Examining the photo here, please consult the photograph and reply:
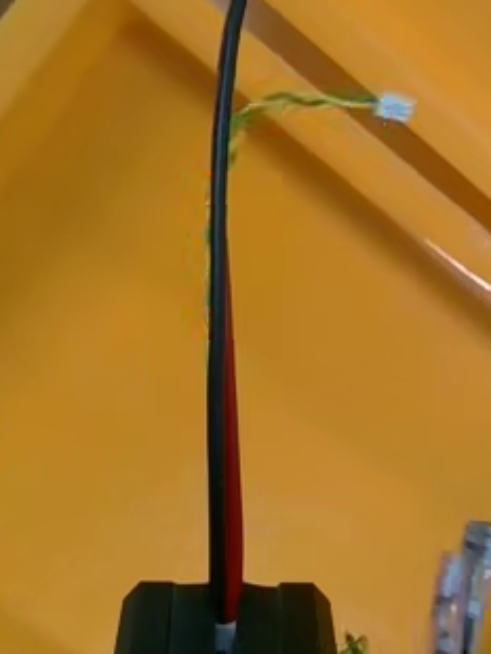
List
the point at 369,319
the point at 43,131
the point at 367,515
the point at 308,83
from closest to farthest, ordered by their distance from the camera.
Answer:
1. the point at 308,83
2. the point at 43,131
3. the point at 369,319
4. the point at 367,515

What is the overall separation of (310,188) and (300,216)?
0.037 feet

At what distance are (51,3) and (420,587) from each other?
0.273m

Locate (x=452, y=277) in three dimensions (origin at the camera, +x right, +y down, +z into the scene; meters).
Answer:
(0.079, -0.020, 0.320)

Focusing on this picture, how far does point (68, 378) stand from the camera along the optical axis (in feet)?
1.096

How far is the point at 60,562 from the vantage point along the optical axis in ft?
1.182

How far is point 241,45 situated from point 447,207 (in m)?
0.078

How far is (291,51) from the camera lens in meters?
0.238

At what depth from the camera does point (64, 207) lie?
0.312 m

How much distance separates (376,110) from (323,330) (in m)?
0.109

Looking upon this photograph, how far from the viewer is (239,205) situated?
1.021 feet

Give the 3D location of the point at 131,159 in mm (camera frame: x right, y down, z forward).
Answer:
(-43, -63, 306)

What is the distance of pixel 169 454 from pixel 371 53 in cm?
18.3

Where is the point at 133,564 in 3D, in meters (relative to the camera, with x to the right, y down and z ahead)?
(-0.046, 0.096, 0.360)

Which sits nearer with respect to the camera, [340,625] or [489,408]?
[489,408]

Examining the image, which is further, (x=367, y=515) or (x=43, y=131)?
(x=367, y=515)

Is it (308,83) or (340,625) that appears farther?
(340,625)

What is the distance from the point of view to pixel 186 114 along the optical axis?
0.301 m

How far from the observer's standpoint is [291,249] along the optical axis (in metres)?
0.317

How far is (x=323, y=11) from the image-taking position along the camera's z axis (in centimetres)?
22.8

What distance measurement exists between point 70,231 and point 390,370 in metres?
0.135

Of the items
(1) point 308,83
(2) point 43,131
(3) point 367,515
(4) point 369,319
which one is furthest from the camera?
(3) point 367,515

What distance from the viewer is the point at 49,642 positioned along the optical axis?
0.373m
